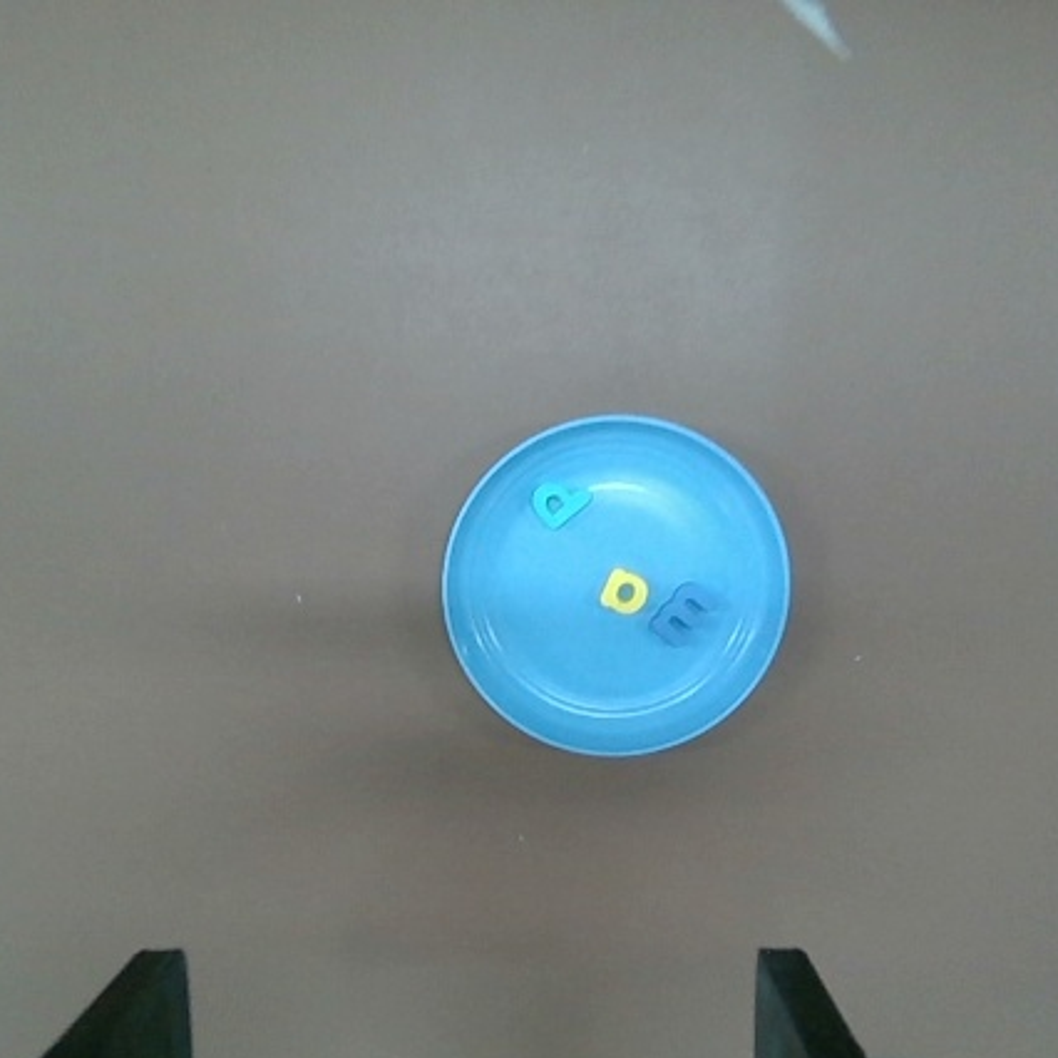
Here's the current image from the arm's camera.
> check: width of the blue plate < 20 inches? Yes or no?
Yes
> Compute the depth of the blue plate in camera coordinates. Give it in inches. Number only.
22.1
